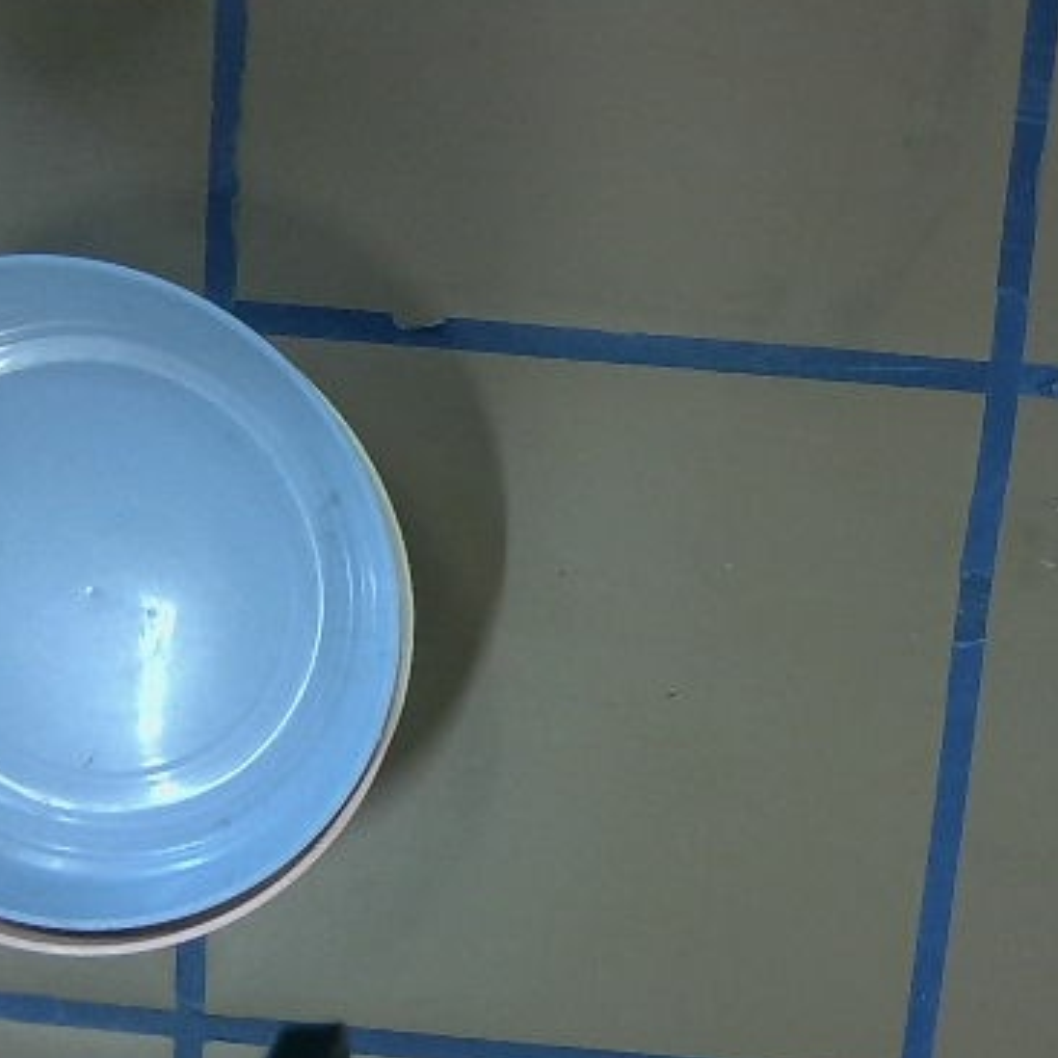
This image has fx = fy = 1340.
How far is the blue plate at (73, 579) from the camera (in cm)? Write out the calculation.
Physical span ≈ 20.4 cm
Opposite edges: (69, 258), (69, 932)
Apparent span = 932 − 258 = 674 px
Depth = focal length × physical span ÷ apparent span = 1340 × 20.4 ÷ 674 = 40.6 cm
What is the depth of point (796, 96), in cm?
41.0
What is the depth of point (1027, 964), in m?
0.446
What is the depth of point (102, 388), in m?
0.416
